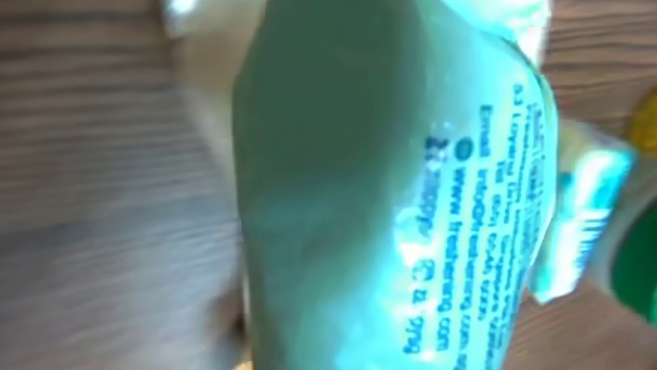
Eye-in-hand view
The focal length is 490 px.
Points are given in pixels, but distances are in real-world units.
The direct distance between the spot at x=200, y=273 and the spot at x=608, y=152 works out to 6.7in.
The direct distance between the spot at x=69, y=302 and the spot at x=240, y=361 works out to 3.2in.
The direct distance between the spot at x=103, y=196 and the spot at x=222, y=75 works out to 2.3in.
